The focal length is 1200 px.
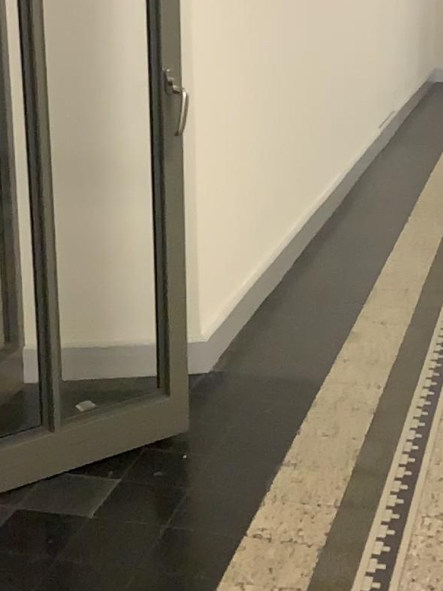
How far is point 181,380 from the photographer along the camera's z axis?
3.51 meters

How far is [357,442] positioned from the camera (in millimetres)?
3495

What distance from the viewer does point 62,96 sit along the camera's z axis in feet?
12.1

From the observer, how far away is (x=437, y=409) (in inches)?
146

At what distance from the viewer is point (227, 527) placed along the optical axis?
120 inches

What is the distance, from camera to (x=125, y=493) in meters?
3.21

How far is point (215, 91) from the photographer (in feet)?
13.3

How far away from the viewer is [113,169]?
3.72m

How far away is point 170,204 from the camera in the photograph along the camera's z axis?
3.33 metres
